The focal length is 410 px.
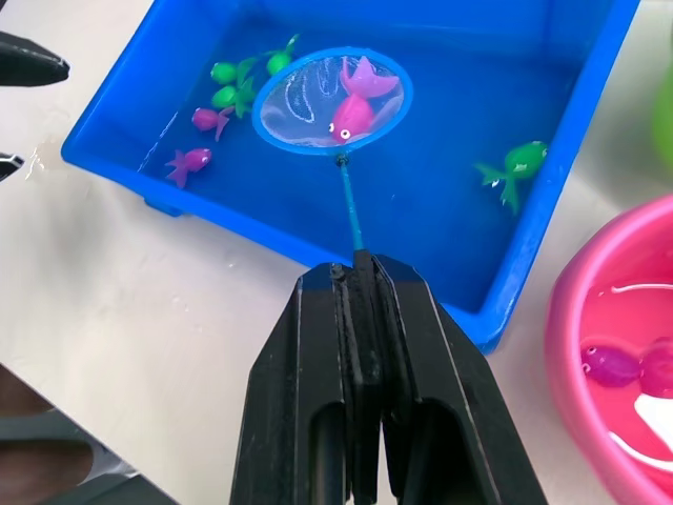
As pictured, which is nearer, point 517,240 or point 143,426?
point 517,240

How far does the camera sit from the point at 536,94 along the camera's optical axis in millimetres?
234

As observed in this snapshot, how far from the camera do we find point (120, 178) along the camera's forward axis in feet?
0.885

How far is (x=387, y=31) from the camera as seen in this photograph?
285 mm

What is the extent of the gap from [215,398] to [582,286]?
224 millimetres

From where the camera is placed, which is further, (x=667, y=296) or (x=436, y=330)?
(x=667, y=296)

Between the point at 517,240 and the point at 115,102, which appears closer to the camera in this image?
the point at 517,240

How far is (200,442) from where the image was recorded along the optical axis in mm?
263

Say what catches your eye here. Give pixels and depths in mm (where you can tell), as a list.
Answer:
- net (331, 102)
- pink fish (353, 115): 196 mm

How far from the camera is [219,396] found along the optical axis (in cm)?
26.8

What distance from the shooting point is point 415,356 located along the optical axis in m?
0.061

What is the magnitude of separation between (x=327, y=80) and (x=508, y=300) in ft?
0.425

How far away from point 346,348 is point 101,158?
28.2cm

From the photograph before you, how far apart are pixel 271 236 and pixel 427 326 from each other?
0.504ft

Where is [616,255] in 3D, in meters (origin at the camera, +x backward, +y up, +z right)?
(-0.150, -0.003, 0.103)

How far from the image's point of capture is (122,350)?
31.3 cm

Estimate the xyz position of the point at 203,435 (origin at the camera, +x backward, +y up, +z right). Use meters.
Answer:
(-0.263, -0.120, -0.083)

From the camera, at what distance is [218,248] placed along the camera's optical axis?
30.7 centimetres
